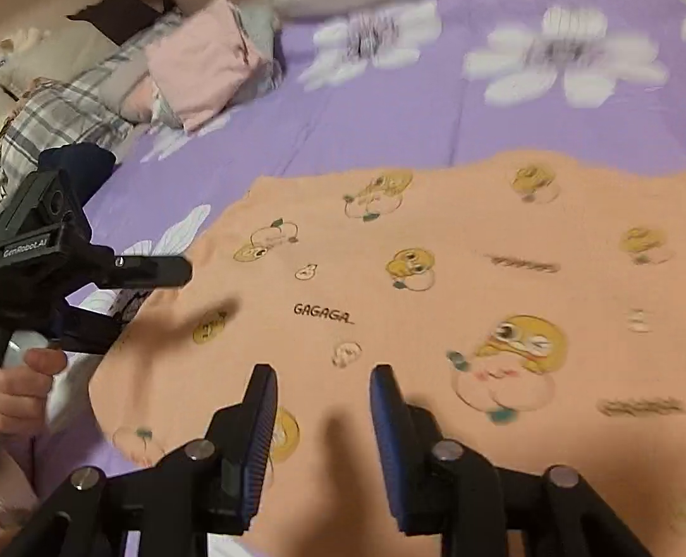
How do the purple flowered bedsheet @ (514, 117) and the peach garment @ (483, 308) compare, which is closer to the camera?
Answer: peach garment
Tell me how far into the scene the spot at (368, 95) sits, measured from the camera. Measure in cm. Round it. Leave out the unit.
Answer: 40
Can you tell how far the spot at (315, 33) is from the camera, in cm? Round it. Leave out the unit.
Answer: 56
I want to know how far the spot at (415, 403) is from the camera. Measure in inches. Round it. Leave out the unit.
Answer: 6
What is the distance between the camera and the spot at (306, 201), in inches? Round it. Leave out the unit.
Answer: 11
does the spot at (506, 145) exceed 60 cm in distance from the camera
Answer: No.
